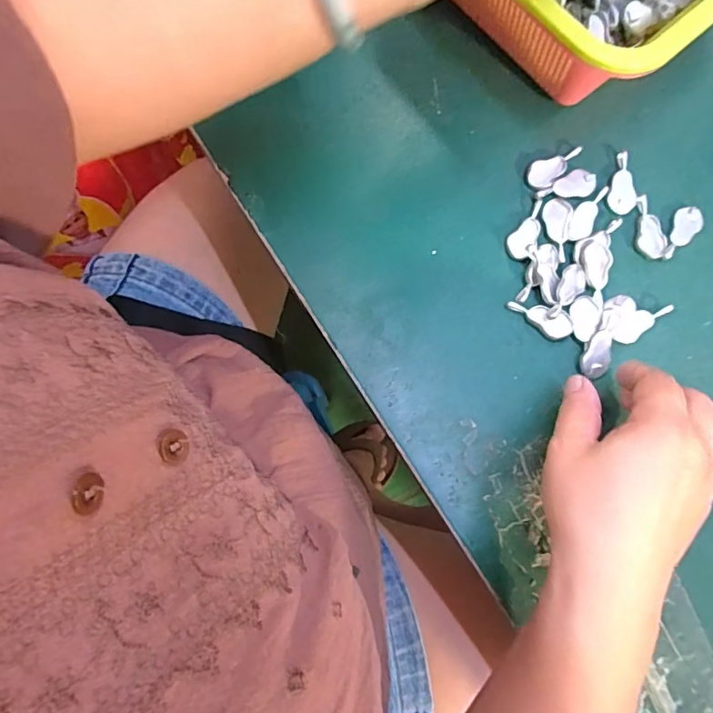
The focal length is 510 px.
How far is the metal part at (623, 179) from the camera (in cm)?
33.3
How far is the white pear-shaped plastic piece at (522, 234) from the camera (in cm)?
32.3
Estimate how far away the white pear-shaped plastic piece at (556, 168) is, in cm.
33.5
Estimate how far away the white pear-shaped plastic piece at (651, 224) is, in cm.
32.8
